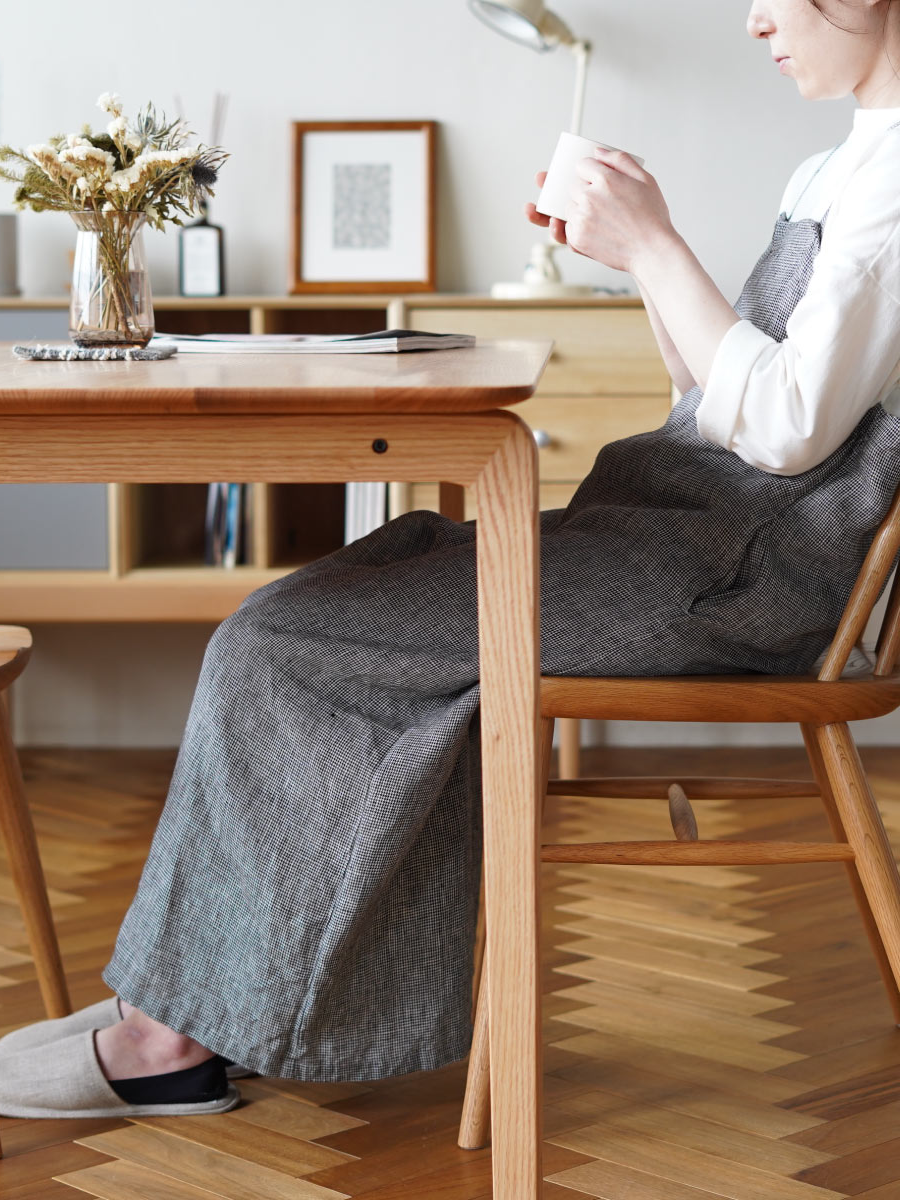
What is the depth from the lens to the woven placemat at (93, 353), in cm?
144.1
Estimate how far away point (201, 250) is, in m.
3.021
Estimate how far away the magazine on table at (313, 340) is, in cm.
155.5
